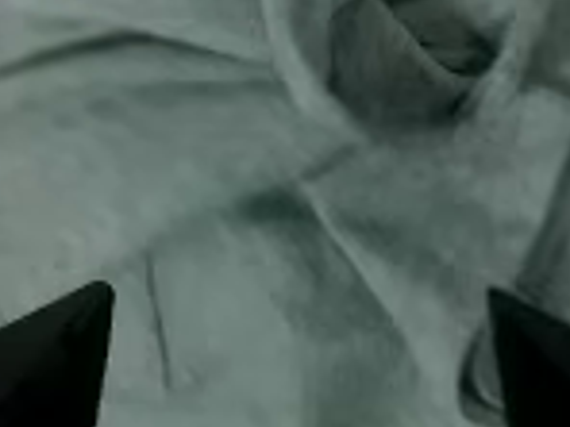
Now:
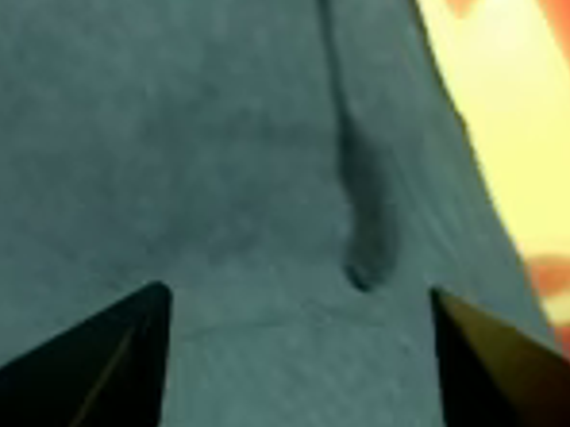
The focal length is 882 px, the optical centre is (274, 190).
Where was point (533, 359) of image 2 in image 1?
on the gripper
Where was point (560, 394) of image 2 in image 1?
on the gripper
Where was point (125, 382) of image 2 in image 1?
on the gripper
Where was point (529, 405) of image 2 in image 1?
on the gripper
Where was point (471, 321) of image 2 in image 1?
on the gripper
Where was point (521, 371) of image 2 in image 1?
on the gripper
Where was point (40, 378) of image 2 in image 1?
on the gripper
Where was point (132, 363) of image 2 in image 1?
on the gripper
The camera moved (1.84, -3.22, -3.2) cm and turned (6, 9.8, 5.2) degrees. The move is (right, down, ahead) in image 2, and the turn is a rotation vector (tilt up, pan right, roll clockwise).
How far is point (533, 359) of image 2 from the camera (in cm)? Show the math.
Match in image 1: it moves with the camera, so can't triangulate
Depth ≈ 15.0 cm
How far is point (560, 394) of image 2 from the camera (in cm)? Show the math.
Match in image 1: it moves with the camera, so can't triangulate
Depth ≈ 13.5 cm
